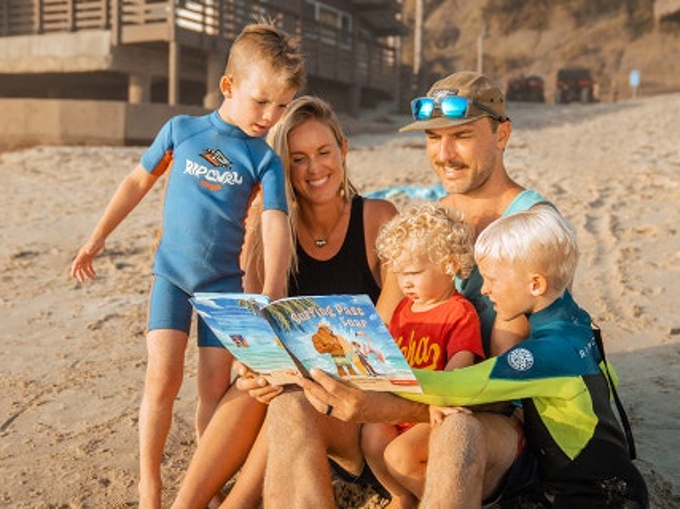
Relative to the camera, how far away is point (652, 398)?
4002 mm

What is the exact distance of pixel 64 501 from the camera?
327 cm

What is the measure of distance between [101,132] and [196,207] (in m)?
11.3

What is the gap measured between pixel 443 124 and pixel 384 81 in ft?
68.3

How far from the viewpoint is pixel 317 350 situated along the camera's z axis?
7.82 feet

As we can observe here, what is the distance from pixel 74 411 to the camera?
4.20 m

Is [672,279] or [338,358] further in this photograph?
[672,279]

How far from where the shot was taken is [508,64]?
122 ft

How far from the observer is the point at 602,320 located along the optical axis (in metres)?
5.39

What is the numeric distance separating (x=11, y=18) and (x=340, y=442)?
1788 cm

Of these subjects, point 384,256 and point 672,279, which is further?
point 672,279

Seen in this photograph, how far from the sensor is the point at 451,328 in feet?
8.98

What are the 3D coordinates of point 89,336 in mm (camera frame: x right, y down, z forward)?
(-1496, 491, 5400)

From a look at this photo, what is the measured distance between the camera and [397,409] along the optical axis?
2.55 meters

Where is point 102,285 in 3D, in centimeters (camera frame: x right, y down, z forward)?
(-169, 22, 643)

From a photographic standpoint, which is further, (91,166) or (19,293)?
(91,166)

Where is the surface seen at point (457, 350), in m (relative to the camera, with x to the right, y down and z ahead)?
(0.36, 0.29, 2.68)

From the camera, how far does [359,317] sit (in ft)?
7.30

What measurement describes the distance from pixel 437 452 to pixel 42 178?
9.72 meters

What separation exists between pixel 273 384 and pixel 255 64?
112 centimetres

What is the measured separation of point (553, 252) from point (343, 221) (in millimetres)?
1073

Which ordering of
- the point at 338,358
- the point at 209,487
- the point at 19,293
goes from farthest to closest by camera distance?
the point at 19,293, the point at 209,487, the point at 338,358

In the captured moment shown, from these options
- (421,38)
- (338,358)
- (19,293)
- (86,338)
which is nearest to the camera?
(338,358)
